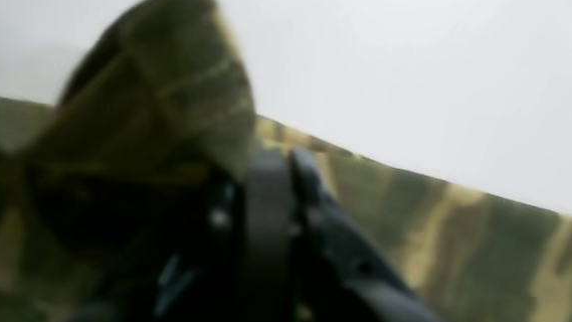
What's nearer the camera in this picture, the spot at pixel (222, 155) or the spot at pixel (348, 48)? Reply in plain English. Should be the spot at pixel (222, 155).
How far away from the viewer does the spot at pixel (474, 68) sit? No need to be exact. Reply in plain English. 277 mm.
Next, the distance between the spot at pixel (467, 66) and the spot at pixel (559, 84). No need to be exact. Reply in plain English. roughly 52 mm
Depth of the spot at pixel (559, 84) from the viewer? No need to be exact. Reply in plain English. I'd estimate 289 mm.
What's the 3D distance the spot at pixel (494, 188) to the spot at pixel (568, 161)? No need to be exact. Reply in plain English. Somewhere around 47 mm.
